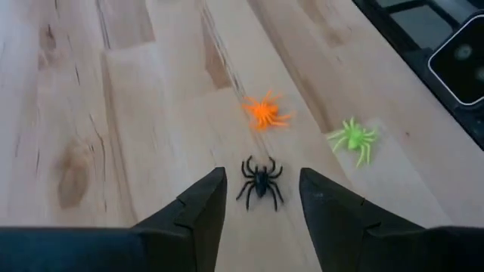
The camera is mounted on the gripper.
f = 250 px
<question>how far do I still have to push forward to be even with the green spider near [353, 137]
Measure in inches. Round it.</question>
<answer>2in.</answer>
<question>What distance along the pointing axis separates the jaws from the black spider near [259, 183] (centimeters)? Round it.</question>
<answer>3cm.</answer>
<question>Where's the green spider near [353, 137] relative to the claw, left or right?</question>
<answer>Right.</answer>
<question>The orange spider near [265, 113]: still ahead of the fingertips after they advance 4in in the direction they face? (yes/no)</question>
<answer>No.</answer>
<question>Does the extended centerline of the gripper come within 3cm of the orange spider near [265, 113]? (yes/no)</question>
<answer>Yes.</answer>
